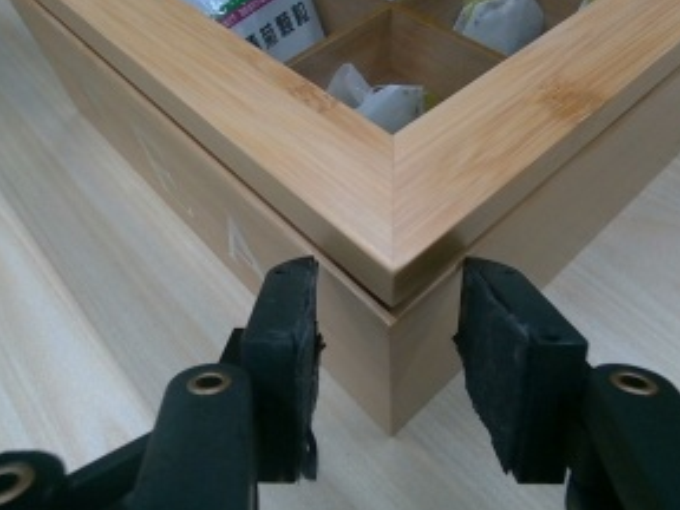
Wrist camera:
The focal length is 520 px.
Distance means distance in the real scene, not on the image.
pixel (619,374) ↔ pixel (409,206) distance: 4.3 centimeters
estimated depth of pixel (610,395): 6.3 centimeters
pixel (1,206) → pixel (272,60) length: 18.9 centimeters
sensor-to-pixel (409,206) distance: 9.2 centimeters
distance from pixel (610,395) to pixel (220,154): 7.7 centimeters
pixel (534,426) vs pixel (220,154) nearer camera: pixel (534,426)
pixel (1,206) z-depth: 23.0 centimeters
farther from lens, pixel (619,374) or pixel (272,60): pixel (272,60)
